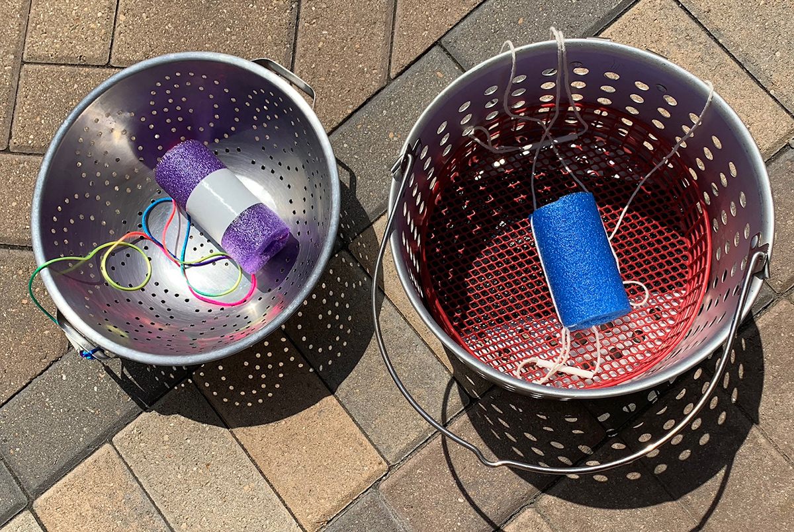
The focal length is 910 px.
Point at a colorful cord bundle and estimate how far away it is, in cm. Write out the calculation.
Pixel: (148, 263)
Opposite edges: (39, 266), (255, 277)
Size in the image = √((255 - 39)² + (277 - 266)²) = 216 px
True size ≈ 21.3 cm
Depth = focal length × true size / size in the image = 910 × 21.3 / 216 = 89.7 cm
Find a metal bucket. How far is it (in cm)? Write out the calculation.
Pixel: (611, 156)
Opposite edges: (389, 226), (770, 213)
Size in the image = √((770 - 389)² + (226 - 213)²) = 381 px
True size ≈ 35.5 cm
Depth = focal length × true size / size in the image = 910 × 35.5 / 381 = 84.8 cm
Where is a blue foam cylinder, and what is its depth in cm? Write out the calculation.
Pixel: (579, 262)
Opposite edges: (560, 198), (598, 324)
Size in the image = √((598 - 560)² + (324 - 198)²) = 132 px
True size ≈ 11.5 cm
Depth = focal length × true size / size in the image = 910 × 11.5 / 132 = 79.3 cm
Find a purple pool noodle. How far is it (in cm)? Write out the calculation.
Pixel: (245, 221)
Opposite edges: (167, 151), (272, 254)
Size in the image = √((272 - 167)² + (254 - 151)²) = 147 px
True size ≈ 13.8 cm
Depth = focal length × true size / size in the image = 910 × 13.8 / 147 = 85.4 cm
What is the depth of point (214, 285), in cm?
90.1
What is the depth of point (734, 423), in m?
0.860
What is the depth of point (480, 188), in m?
0.881
